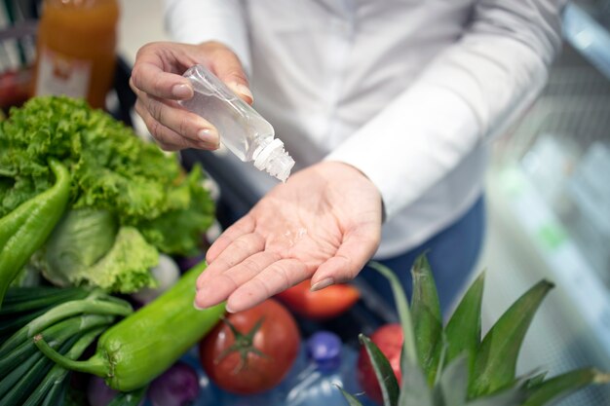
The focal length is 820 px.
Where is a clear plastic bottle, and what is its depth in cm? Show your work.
Location: (237, 124)
Edge pixels: (186, 71), (287, 176)
Size in pixels = √((287 - 186)² + (176 - 71)²) = 146 px
Actual size ≈ 10.5 cm
Distance from the camera = focal length · actual size / size in pixels = 820 · 10.5 / 146 = 59.0 cm
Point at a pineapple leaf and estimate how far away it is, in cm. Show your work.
Location: (426, 317)
Edge pixels: (421, 254), (432, 385)
Size in pixels = √((432 - 421)² + (385 - 254)²) = 131 px
Actual size ≈ 9.0 cm
Distance from the camera = focal length · actual size / size in pixels = 820 · 9.0 / 131 = 56.3 cm
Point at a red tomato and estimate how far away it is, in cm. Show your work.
Location: (253, 350)
Edge pixels: (209, 377), (294, 320)
Size in pixels = √((294 - 209)² + (377 - 320)²) = 102 px
Actual size ≈ 8.5 cm
Distance from the camera = focal length · actual size / size in pixels = 820 · 8.5 / 102 = 68.3 cm
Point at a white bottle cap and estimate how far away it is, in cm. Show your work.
Location: (274, 159)
Edge pixels: (261, 143), (287, 177)
Size in pixels = √((287 - 261)² + (177 - 143)²) = 43 px
Actual size ≈ 3.1 cm
Distance from the camera = focal length · actual size / size in pixels = 820 · 3.1 / 43 = 59.1 cm
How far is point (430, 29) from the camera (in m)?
0.767
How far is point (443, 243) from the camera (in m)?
0.918
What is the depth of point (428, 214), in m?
0.877
